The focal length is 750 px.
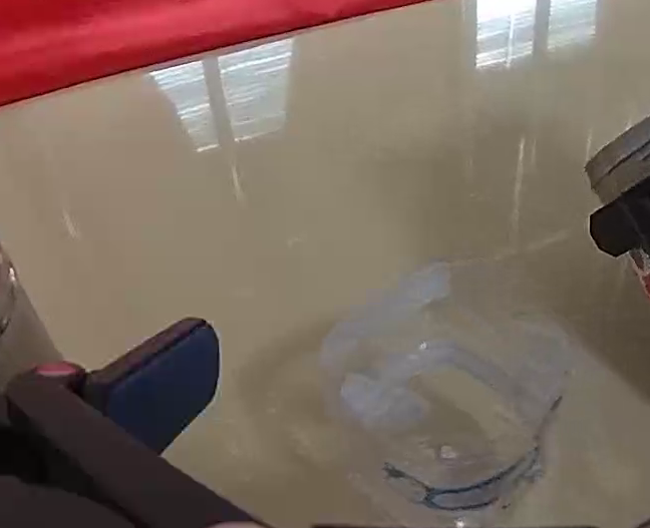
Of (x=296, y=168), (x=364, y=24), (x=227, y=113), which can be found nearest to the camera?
(x=296, y=168)

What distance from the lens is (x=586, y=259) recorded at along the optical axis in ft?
1.142

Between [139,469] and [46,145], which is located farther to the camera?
[46,145]

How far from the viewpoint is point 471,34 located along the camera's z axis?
0.492 m

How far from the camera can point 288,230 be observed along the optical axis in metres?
0.381

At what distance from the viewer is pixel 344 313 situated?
1.120ft

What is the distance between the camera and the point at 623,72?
1.471 ft

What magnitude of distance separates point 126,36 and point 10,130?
11.3 centimetres

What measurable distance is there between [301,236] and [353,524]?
0.507 feet

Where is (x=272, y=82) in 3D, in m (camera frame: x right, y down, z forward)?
(-0.035, -0.115, 0.471)

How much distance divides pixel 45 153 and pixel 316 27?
0.211 meters

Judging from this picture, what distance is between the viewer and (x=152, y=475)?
0.080m

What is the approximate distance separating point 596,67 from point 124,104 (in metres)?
0.311

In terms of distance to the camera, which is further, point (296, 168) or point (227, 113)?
point (227, 113)

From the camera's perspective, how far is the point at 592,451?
0.920 ft

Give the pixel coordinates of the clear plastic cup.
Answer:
[452, 403]

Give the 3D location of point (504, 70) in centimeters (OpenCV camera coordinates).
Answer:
(11.4, -12.4, 46.1)

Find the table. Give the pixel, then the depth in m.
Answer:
(362, 152), 0.417 m

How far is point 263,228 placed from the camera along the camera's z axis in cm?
38.3
